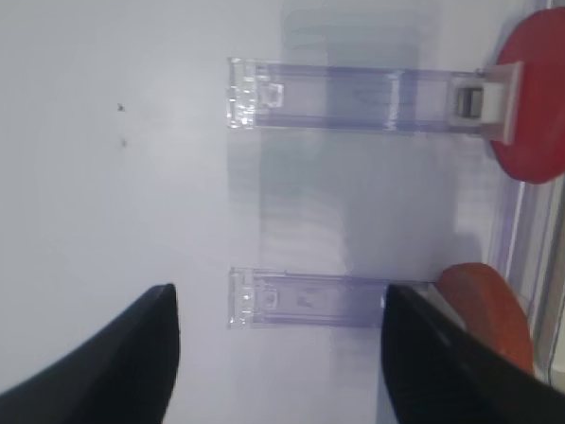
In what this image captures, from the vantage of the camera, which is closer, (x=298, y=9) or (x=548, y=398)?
(x=548, y=398)

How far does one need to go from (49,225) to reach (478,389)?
10.70 inches

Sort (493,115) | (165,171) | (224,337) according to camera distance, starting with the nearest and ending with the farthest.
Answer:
(493,115) → (165,171) → (224,337)

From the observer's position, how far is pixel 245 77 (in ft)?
0.860

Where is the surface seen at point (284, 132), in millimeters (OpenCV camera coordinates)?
(1, -47, 271)

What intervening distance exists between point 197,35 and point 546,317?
0.275 metres

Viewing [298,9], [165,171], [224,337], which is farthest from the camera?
[224,337]

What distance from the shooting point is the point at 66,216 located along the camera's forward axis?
0.282 m

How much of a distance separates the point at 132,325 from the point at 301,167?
0.194 meters

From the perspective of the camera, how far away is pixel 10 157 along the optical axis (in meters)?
0.271

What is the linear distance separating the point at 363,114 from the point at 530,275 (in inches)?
5.80

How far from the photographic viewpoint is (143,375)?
0.311 ft

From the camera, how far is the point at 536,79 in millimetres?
208

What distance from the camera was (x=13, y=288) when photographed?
0.293 m

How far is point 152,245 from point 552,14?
0.790ft

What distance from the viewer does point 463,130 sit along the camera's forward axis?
0.273 m

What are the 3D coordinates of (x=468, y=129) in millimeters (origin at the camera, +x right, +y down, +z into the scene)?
(109, -49, 273)

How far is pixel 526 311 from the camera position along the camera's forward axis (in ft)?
1.001

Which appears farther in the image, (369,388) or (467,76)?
(369,388)

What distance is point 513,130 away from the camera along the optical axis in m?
0.225

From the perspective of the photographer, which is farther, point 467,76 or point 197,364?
point 197,364

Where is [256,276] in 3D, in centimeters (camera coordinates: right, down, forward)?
(-1.6, 4.1, 29.5)

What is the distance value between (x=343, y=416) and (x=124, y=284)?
17.1 centimetres
